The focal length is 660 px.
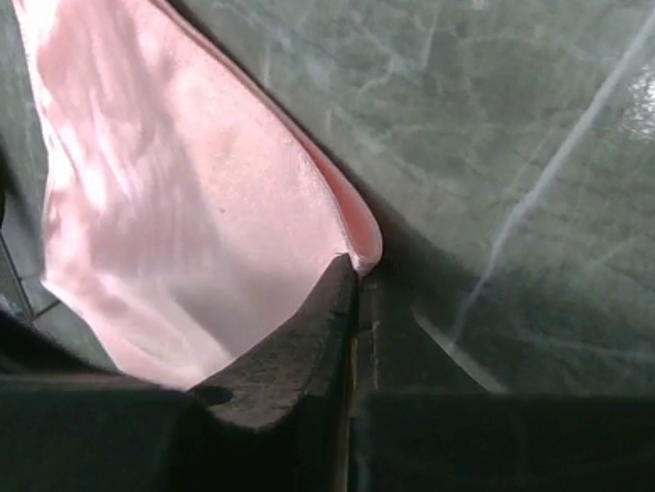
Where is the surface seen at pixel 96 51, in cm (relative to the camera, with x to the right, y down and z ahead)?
(-8.4, -7.1, 24.3)

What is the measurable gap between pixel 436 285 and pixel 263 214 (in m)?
0.06

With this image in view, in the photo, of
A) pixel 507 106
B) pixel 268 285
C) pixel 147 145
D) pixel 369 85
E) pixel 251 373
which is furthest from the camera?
pixel 147 145

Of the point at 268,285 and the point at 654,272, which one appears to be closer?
the point at 654,272

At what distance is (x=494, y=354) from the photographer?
0.13 metres

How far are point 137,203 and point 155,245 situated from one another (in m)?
0.02

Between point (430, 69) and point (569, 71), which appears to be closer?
point (569, 71)

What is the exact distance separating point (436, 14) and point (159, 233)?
17.1 cm

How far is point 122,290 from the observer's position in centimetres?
31.1

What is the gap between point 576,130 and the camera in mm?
96

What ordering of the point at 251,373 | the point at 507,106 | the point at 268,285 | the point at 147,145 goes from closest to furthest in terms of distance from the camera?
the point at 251,373 → the point at 507,106 → the point at 268,285 → the point at 147,145

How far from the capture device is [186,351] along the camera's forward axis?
0.911ft

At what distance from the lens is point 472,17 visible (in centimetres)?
10.4

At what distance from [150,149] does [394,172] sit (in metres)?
0.12

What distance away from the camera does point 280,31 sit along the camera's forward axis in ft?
0.49

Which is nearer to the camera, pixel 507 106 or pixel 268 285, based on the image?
pixel 507 106

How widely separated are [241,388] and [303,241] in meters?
0.10

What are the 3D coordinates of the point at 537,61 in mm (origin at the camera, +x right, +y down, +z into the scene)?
(32, -28, 97)

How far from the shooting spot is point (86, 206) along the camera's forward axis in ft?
1.05

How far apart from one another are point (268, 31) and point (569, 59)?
0.08 meters

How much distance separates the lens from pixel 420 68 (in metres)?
0.12

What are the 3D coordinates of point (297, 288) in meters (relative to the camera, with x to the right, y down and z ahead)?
(-0.008, 0.012, 0.187)

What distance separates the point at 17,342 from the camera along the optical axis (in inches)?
8.78
